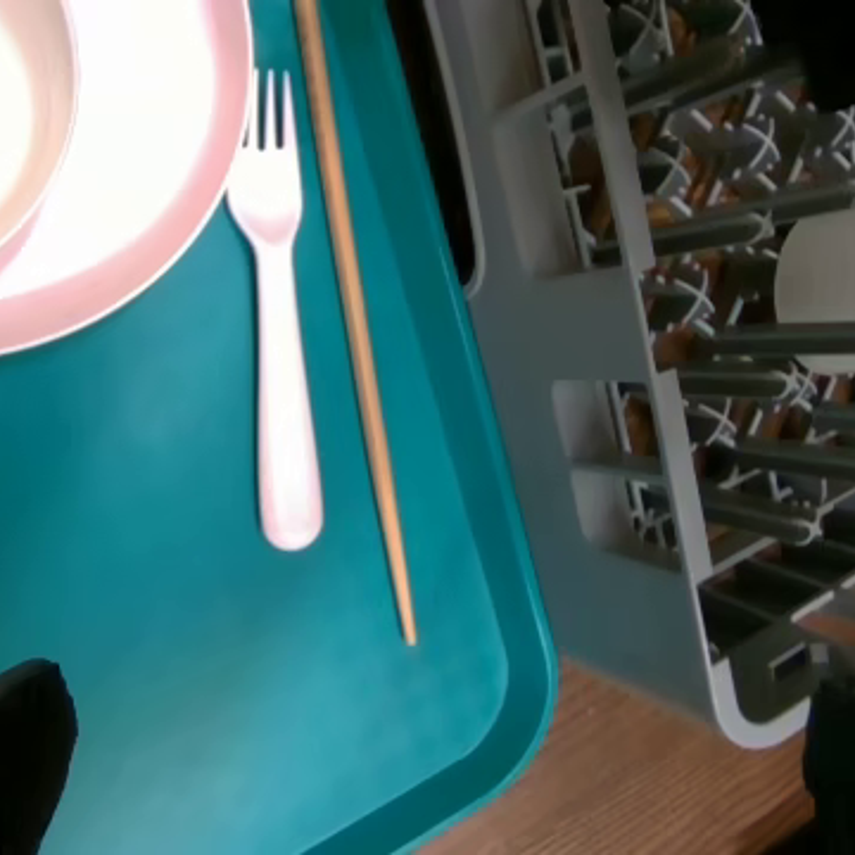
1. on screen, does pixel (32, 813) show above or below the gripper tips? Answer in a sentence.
Pixel (32, 813) appears below the gripper tips in the frame.
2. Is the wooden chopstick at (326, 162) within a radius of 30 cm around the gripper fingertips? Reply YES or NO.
YES
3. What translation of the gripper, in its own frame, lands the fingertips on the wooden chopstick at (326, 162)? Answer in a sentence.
Move 4.0 cm to the left, 3.8 cm up and 21.1 cm forward.
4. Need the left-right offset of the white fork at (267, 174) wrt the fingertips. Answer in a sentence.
Taken left-right from the claw, the white fork at (267, 174) is located 5.8 cm to the left.
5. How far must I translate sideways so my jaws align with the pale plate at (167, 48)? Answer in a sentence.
I need to move sideways to line up with the pale plate at (167, 48), and the move is 8.6 cm to the left.
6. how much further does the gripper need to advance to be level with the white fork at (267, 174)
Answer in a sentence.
The along-axis distance from the fingertips to the white fork at (267, 174) works out to 19.7 cm.
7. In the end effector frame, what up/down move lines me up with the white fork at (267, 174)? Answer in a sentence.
Viewed through the wrist-mounted camera, the white fork at (267, 174) is displaced vertically from the gripper's boresight by 3.6 cm up.
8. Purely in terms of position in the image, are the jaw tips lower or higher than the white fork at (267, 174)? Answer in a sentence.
The jaw tips are lower in the image.
